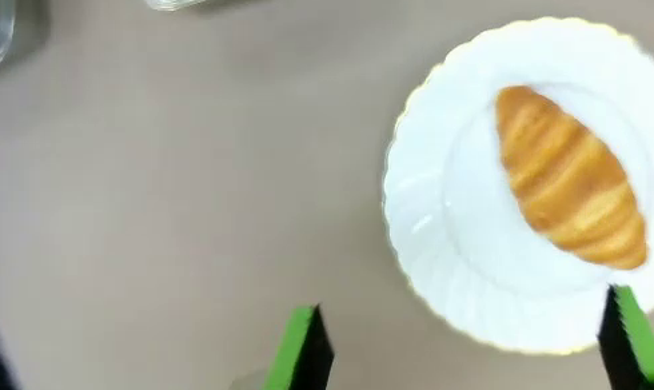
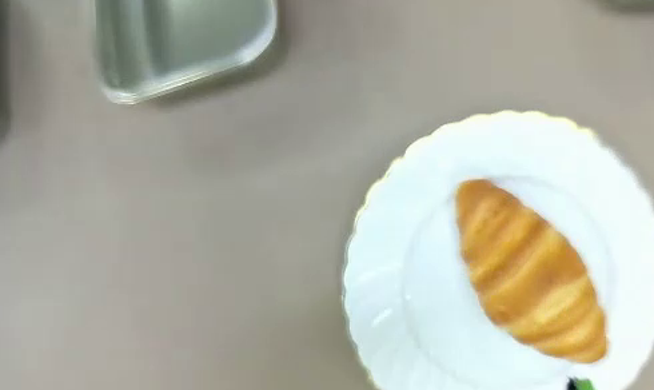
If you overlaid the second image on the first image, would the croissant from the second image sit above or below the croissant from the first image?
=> below
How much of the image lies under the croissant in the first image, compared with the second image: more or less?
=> more
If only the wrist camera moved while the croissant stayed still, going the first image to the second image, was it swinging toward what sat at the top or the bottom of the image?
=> the top
